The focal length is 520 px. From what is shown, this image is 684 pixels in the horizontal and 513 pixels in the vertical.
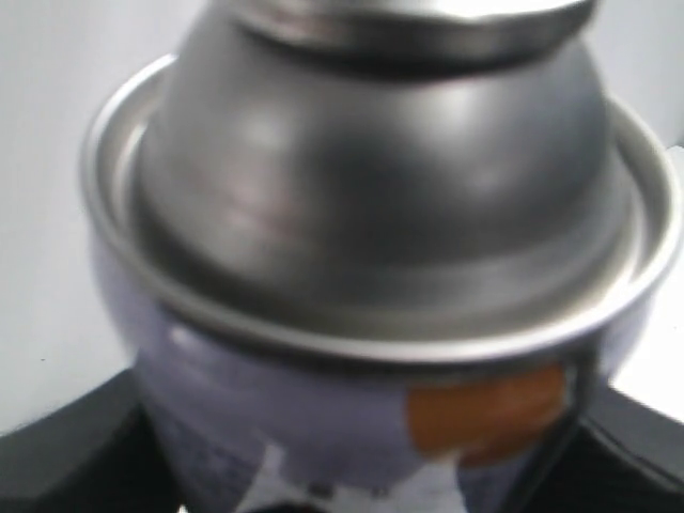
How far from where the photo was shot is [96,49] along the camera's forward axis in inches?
14.55

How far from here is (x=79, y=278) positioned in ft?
1.537

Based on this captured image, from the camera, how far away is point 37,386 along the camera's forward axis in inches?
20.34

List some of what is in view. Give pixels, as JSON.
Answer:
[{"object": "spray can", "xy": [374, 214]}]

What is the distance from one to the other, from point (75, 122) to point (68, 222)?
8.9cm

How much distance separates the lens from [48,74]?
1.200 feet

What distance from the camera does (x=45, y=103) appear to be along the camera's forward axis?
37.5 centimetres

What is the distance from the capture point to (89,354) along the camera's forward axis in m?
0.519

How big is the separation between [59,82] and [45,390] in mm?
316

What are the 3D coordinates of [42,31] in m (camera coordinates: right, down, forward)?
(-0.196, -0.133, 0.350)

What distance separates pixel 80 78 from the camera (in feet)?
1.232

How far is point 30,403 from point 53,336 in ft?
0.292

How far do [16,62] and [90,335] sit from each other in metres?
0.262

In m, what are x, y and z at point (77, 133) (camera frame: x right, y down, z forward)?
(-0.196, -0.075, 0.396)

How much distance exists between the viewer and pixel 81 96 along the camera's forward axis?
0.382 meters
